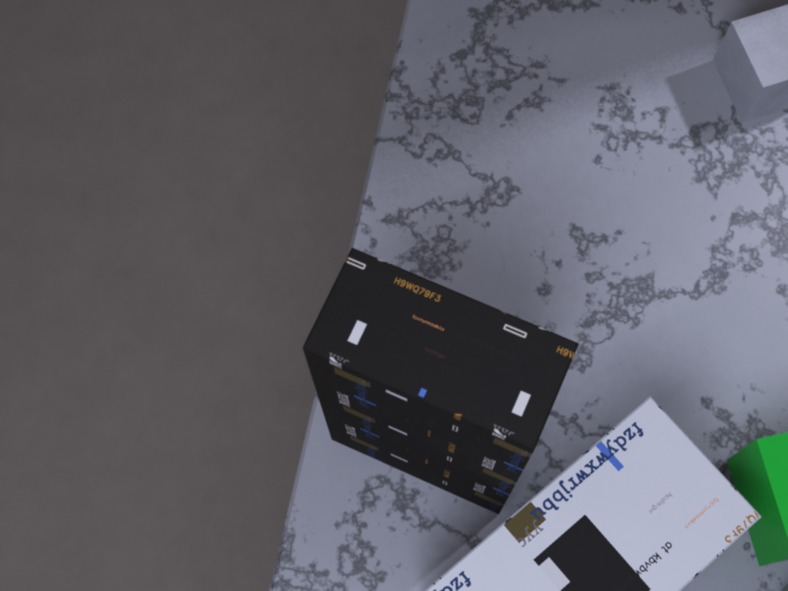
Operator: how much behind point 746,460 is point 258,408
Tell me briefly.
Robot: Point 258,408 is more remote from the camera than point 746,460 by 29.4 in.
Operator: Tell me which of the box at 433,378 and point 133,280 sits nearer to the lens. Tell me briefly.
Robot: Depth-wise, of the box at 433,378 and point 133,280, the nearer is the box at 433,378.
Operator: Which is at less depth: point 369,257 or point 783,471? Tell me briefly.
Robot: Out of point 369,257 and point 783,471, closest to the camera is point 369,257.
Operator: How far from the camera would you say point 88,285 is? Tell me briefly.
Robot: In this image, the depth of point 88,285 is roughly 52.0 in.
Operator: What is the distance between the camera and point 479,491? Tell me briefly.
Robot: Along the camera's viewing axis, point 479,491 is 20.3 in out.
